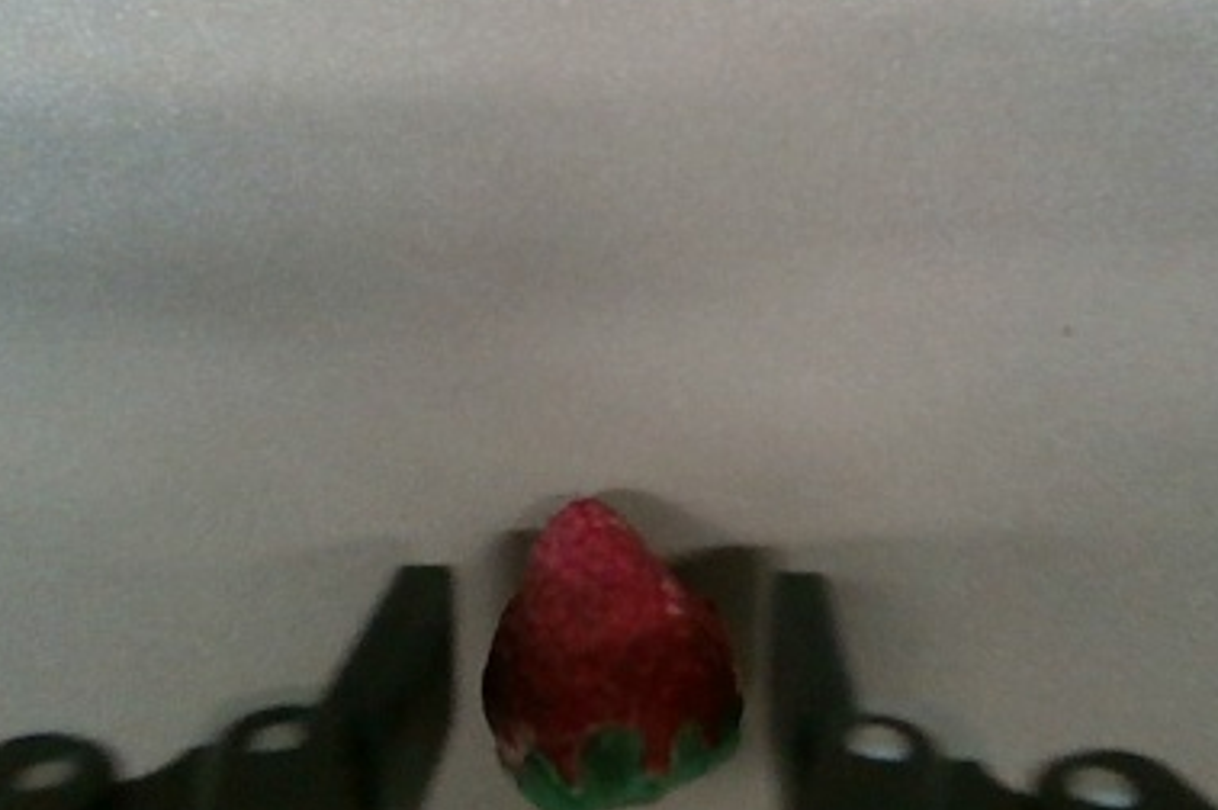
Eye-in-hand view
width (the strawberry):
3.0 centimetres
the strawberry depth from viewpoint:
14.2 centimetres
